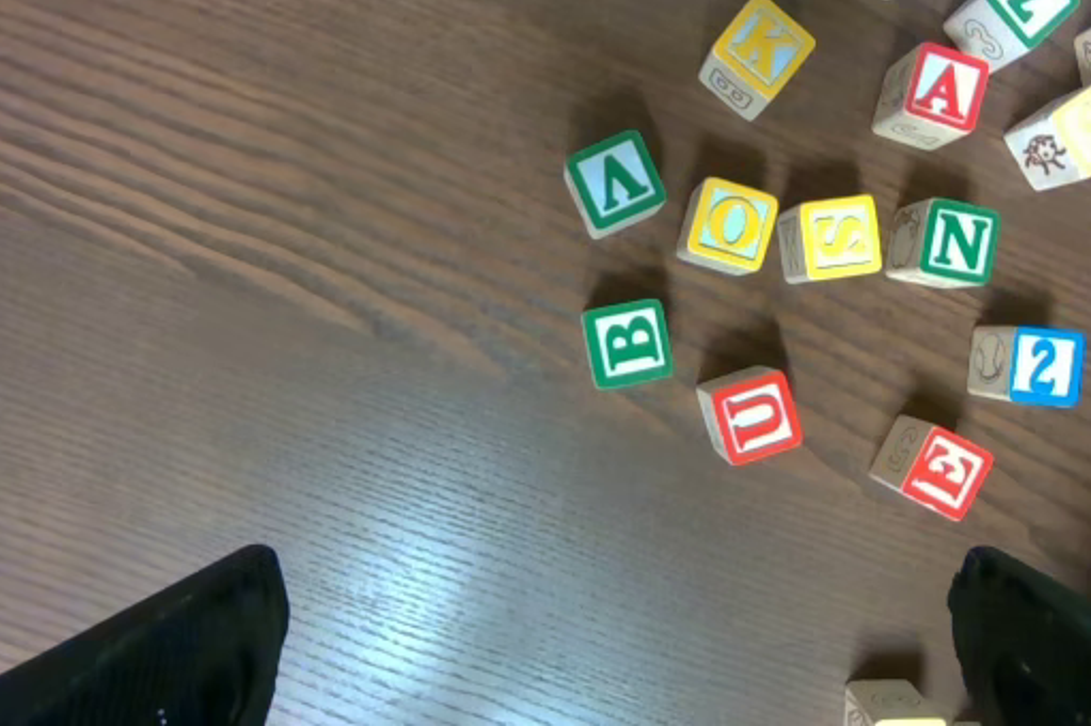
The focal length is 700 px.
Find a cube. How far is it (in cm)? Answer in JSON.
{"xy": [763, 50], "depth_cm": 26.2}
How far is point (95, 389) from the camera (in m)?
0.28
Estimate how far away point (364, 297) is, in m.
0.28
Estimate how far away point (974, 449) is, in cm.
27.3
